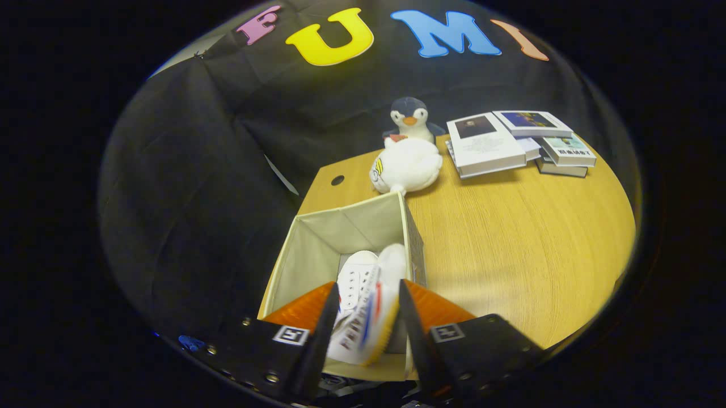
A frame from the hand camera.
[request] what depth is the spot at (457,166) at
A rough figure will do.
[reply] 36 cm or so.
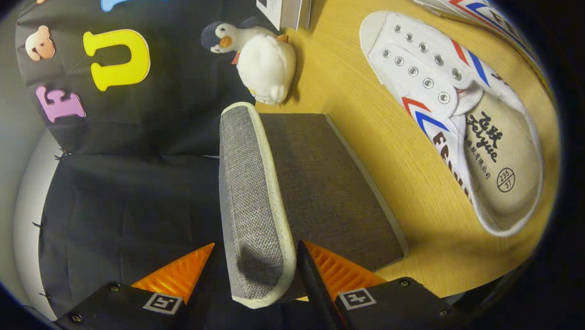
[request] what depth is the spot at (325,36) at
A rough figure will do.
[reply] 30 cm or so.
